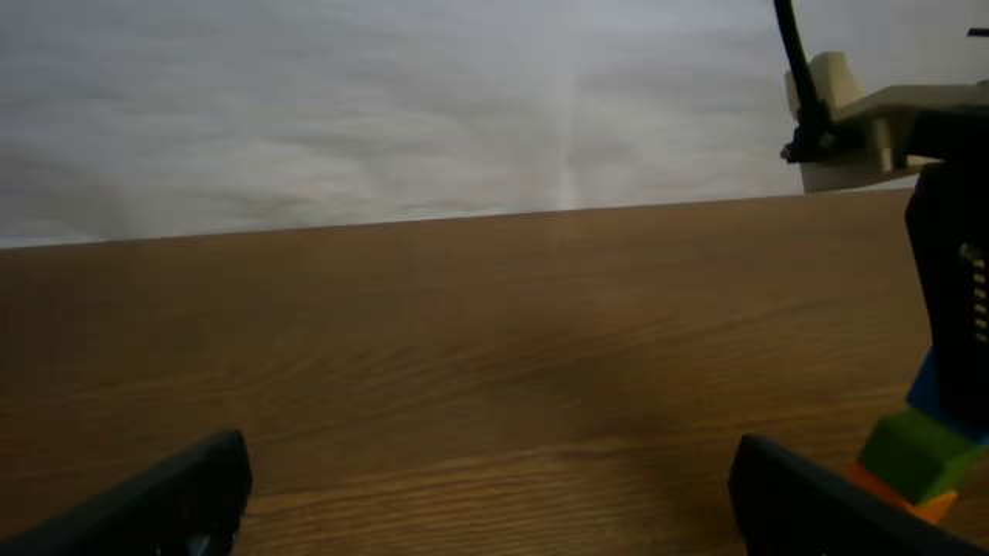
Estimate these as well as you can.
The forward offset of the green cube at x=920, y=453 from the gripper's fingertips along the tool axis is 3.4 inches.
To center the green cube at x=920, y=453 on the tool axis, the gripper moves 7.1 inches to the right and 3.2 inches down.
